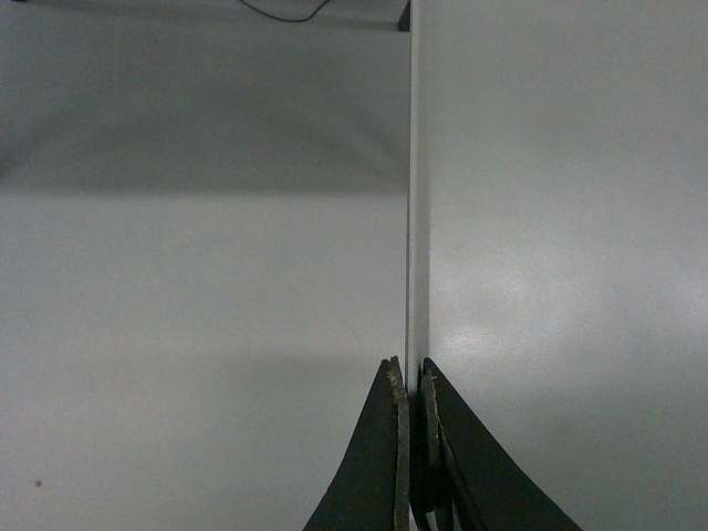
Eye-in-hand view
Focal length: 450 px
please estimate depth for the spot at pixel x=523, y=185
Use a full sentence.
Measured from the camera, the spot at pixel x=523, y=185 is 4.7 inches away.
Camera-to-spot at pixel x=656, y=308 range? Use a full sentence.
The range from the camera to the spot at pixel x=656, y=308 is 4.4 inches.
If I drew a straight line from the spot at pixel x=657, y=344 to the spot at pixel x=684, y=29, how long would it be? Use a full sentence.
The straight-line distance between the spot at pixel x=657, y=344 and the spot at pixel x=684, y=29 is 3.8 inches.
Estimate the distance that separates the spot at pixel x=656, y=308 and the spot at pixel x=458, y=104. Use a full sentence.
The 3D distance between the spot at pixel x=656, y=308 and the spot at pixel x=458, y=104 comes to 2.9 inches.
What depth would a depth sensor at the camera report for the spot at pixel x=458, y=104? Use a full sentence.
Looking through the camera, the spot at pixel x=458, y=104 is about 4.8 inches away.
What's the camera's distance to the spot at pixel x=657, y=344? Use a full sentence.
Measured from the camera, the spot at pixel x=657, y=344 is 4.3 inches away.
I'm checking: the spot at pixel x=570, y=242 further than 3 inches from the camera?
Yes
